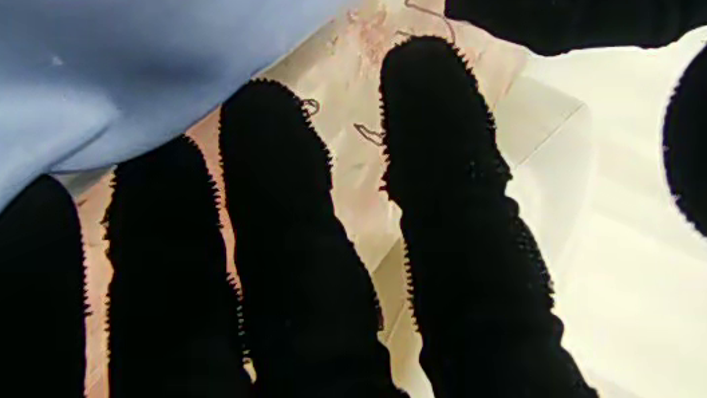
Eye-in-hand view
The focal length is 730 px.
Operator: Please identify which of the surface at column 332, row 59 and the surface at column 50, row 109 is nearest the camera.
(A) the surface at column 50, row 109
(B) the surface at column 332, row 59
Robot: A
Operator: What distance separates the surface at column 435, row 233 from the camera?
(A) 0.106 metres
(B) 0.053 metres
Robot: A
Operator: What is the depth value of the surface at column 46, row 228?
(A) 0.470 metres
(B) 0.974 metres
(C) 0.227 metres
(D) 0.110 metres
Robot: D
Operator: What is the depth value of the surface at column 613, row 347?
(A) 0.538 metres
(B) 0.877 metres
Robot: A
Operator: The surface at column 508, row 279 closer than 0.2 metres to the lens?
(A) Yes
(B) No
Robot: A
